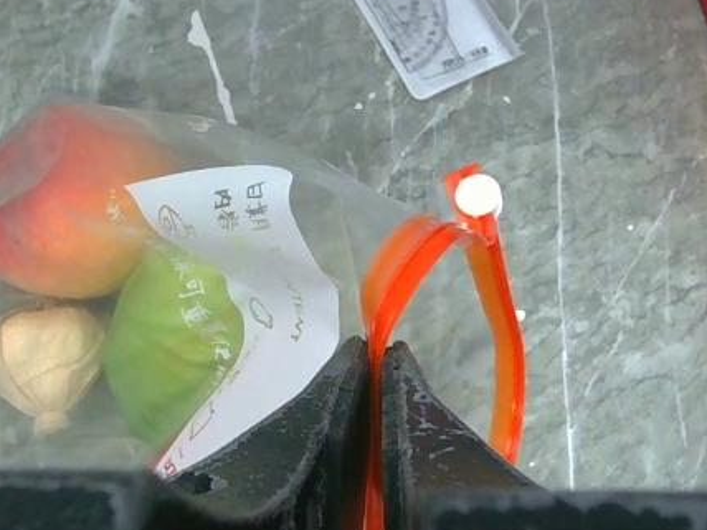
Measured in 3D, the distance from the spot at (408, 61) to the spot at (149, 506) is 396 millimeters.
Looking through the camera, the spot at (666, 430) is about 396 millimeters away.
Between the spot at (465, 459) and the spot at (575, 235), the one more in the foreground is the spot at (465, 459).
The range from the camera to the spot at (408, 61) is 407 millimeters.
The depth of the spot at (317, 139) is 383 millimeters.
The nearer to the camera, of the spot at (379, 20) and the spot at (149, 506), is the spot at (149, 506).
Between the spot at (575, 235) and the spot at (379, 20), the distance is 168 millimeters.
